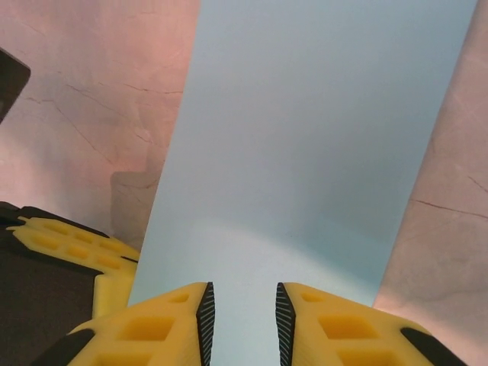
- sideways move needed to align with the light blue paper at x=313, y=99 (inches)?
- Right: 1.0 inches.
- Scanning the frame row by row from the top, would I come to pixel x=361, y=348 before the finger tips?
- No.
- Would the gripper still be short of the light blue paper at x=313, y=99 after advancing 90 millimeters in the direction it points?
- No.
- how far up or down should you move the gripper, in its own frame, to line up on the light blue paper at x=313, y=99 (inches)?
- Up: 2.0 inches.
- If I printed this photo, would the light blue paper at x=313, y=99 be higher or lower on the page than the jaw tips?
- Higher.
